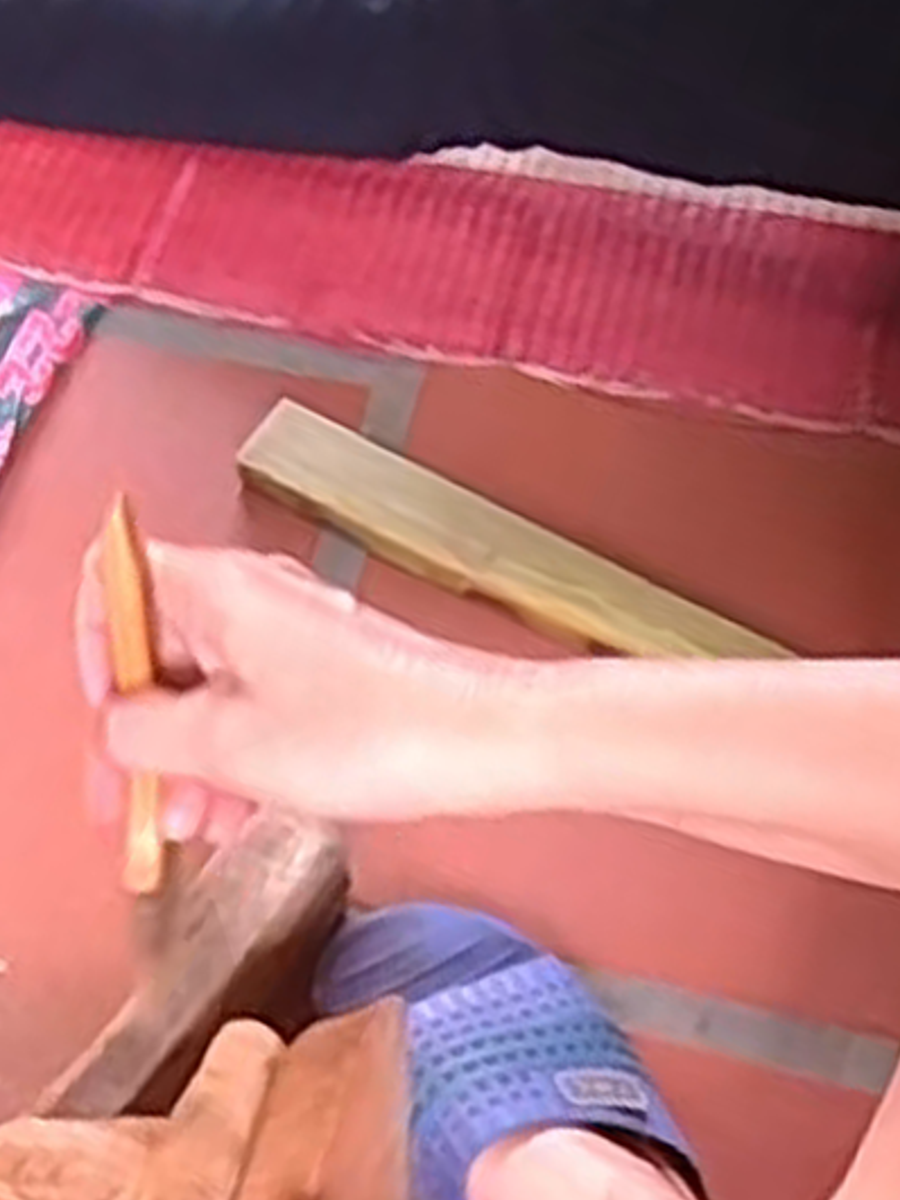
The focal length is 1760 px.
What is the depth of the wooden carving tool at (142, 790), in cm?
47.9
